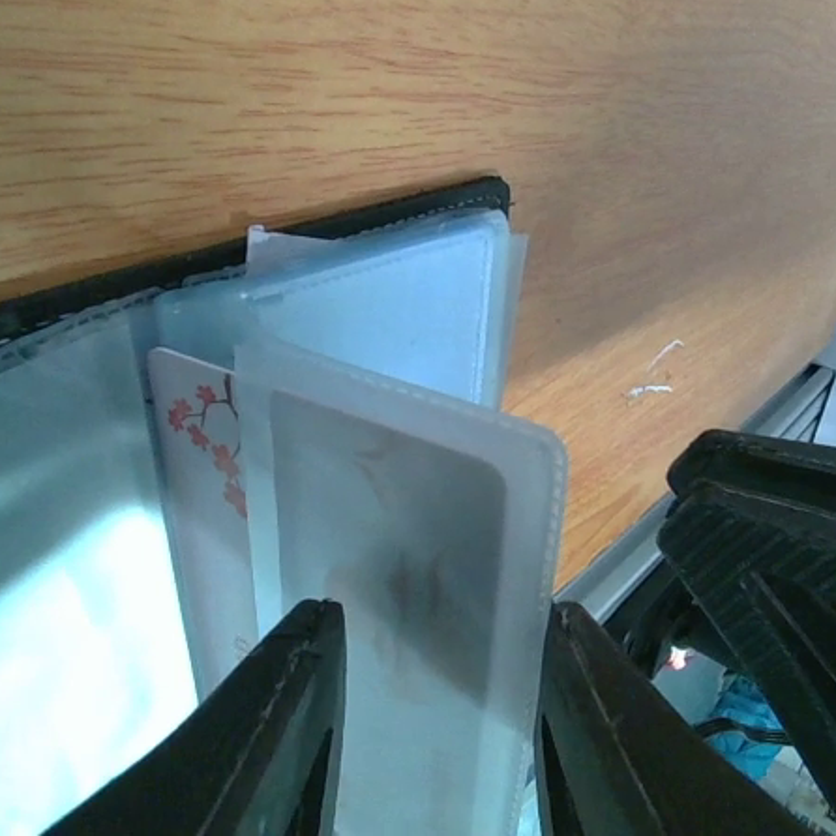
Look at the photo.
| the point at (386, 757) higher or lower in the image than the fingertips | Lower. |
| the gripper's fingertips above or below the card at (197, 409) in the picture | Below. |
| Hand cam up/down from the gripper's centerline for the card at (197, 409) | Up. |
